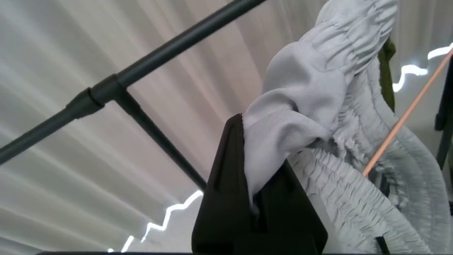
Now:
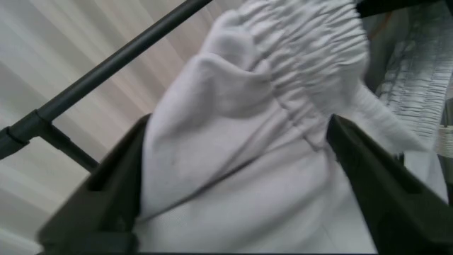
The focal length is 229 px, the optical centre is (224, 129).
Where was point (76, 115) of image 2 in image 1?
[123, 62]
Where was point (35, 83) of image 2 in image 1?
[89, 25]
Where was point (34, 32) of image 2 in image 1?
out of view
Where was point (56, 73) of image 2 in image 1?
[110, 17]
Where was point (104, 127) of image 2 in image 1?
[147, 78]
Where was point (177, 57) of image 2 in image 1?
hidden
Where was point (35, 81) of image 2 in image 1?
[89, 23]
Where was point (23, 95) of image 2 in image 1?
[77, 36]
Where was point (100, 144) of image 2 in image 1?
[142, 94]
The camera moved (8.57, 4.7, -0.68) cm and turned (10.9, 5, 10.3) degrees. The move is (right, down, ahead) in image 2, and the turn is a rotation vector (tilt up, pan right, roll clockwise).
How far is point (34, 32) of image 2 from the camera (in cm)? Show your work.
Same point in image 1: out of view, so can't triangulate
Estimated depth ≈ 77.6 cm
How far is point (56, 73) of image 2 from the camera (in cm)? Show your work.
Same point in image 1: (110, 17)
Lens distortion: small
Corrected for the turn = (110, 17) rotated by (-10.9, -5, -10.3) degrees = (78, 86)
Shift in x = 78 − 56 = 22 px
Pixels from centre = 78 − 224 = -146 px
Depth = (focal length × move right − pixels from centre × move ahead) ÷ shift = (229 × 8.57 − (-146) × (-0.68)) ÷ 22 = (1962.53 − 99.28) ÷ 22 = 1863.25 ÷ 22 = 84.7 cm
